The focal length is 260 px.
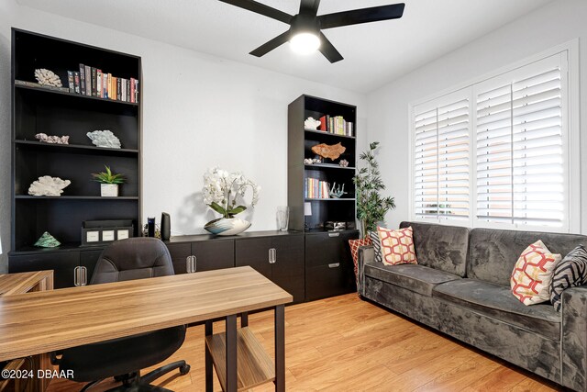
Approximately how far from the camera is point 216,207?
2.74m

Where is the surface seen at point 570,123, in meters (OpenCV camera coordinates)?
(2.26, -0.59, 2.10)

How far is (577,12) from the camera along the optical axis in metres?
2.08

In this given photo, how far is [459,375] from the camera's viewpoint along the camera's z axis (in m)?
1.75

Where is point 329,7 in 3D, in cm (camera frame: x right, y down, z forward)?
(31, -163, 223)

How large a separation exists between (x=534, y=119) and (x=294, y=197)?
244 cm

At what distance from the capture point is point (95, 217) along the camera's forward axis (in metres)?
2.41

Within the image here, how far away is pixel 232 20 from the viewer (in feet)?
7.81

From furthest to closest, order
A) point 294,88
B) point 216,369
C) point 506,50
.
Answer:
point 294,88, point 506,50, point 216,369

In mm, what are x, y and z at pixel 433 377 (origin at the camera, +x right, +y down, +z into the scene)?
(941, 1221, 1727)

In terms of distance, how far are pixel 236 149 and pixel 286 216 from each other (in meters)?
1.04

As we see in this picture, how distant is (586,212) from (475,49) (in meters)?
1.88

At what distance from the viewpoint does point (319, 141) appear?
3.62m

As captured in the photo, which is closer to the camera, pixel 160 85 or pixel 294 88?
pixel 160 85

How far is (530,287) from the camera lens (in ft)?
5.91

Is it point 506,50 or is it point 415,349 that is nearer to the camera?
point 415,349

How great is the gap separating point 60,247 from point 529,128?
4131mm

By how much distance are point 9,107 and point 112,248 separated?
1.75m

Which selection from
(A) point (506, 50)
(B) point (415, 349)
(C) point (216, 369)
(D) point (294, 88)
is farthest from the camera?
(D) point (294, 88)

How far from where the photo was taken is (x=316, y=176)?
3.63 meters

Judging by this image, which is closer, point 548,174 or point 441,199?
point 548,174

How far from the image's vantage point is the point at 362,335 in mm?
2268

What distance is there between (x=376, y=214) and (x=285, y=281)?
1.61m
